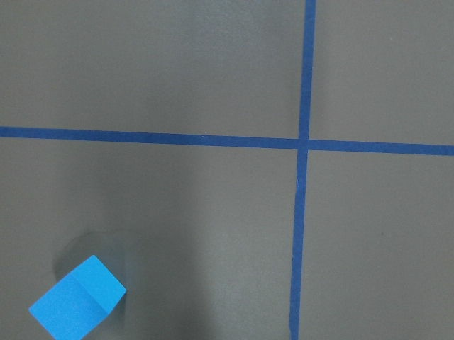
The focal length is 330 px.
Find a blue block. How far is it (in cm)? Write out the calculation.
Location: (87, 294)
Edge pixels: (60, 281), (98, 323)
Size in pixels = sqrt((98 - 60)**2 + (323 - 281)**2) = 57 px
Physical size ~ 4.7 cm
Depth = focal length * physical size / size in pixels = 330 * 4.7 / 57 = 27.2 cm
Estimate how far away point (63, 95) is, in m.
0.31
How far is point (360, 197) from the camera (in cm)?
32.0
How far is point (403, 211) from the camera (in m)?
0.32
